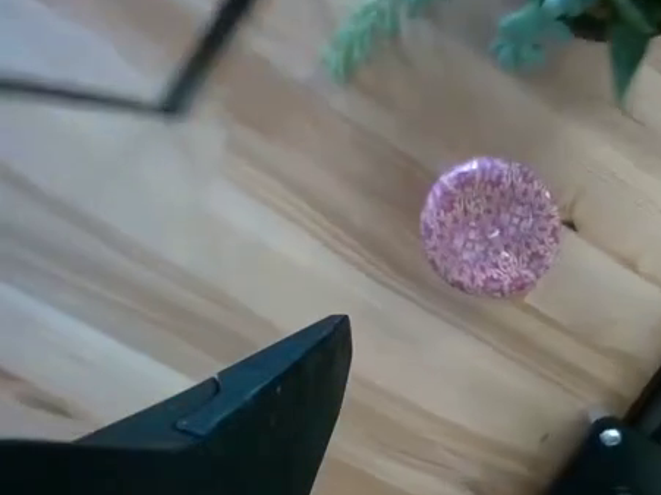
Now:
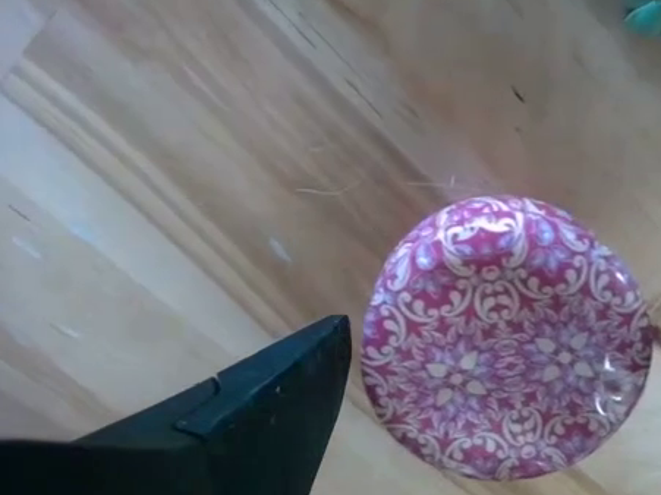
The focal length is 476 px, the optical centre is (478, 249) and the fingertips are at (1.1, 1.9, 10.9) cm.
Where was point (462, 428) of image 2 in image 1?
[479, 269]
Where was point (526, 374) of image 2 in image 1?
[501, 233]
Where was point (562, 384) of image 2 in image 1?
[519, 234]
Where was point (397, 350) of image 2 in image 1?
[438, 236]
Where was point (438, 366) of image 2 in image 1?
[459, 240]
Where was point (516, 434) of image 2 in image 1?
[506, 266]
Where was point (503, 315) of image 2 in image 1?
[480, 207]
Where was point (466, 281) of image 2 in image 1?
[459, 196]
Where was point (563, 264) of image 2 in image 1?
[499, 175]
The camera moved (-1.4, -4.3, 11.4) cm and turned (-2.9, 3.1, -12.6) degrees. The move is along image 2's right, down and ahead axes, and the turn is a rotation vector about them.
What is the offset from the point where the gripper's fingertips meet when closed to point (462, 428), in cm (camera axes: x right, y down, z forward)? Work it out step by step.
Match in image 1: (479, 269)
Lens distortion: small
Corrected for the turn = (479, 269) rotated by (2.9, -3.1, 12.6) degrees = (452, 242)
Parallax in y = 242 - 428 = -186 px
Pixels from centre = 242 - 249 = -7 px
Depth = (focal length × move down - pixels from centre × move ahead) / parallax = (476 × (-4.3) - (-7) × 11.4) / (-186) = (-2046.8 - (-79.8)) / (-186) = -1967 / (-186) = 10.6 cm
Right of the camera = (x - centre x) × depth / focal length = (462 - 478) × 10.6 / 476 = -0.4 cm
Down from the camera = (y - centre y) × depth / focal length = (428 - 249) × 10.6 / 476 = 4.0 cm
Offset = (right, down, depth) - fingertips = (-0.4, 4.0, 10.6) - (1.1, 1.9, 10.9) = (-1.5, 2.1, -0.3) cm
Would the fingertips close on that exact spot? no
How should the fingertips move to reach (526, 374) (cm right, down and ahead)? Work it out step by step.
Match in image 1: (501, 233)
Lens distortion: small
Corrected for the turn = (501, 233) rotated by (2.9, -3.1, 12.6) degrees = (481, 212)
Parallax in y = 212 - 374 = -162 px
Pixels from centre = 212 - 249 = -37 px
Depth = (focal length × move down - pixels from centre × move ahead) / parallax = (476 × (-4.3) - (-37) × 11.4) / (-162) = (-2046.8 - (-421.8)) / (-162) = -1625 / (-162) = 10.0 cm
Right of the camera = (x - centre x) × depth / focal length = (526 - 478) × 10.0 / 476 = 1.0 cm
Down from the camera = (y - centre y) × depth / focal length = (374 - 249) × 10.0 / 476 = 2.6 cm
Offset = (right, down, depth) - fingertips = (1.0, 2.6, 10.0) - (1.1, 1.9, 10.9) = (-0.1, 0.7, -0.9) cm
Would the fingertips close on that exact spot? yes
